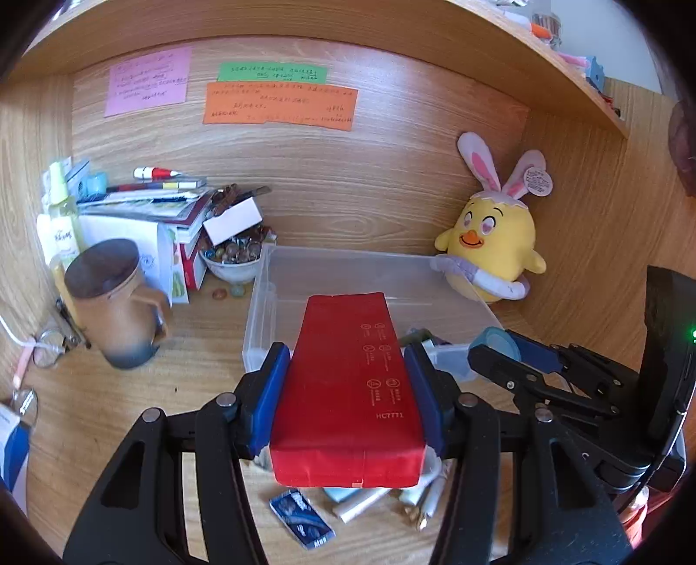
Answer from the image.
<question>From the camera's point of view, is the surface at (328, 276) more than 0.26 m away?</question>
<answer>Yes.</answer>
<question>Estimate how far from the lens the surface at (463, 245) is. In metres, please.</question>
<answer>About 0.381 m.</answer>
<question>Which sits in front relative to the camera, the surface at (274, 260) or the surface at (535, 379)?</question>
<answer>The surface at (535, 379).</answer>
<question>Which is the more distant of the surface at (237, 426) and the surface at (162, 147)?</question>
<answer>The surface at (162, 147).</answer>
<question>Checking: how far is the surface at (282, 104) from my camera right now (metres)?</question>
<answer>About 0.294 m.</answer>
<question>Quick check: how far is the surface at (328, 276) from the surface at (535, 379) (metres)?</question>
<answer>About 0.272 m.</answer>
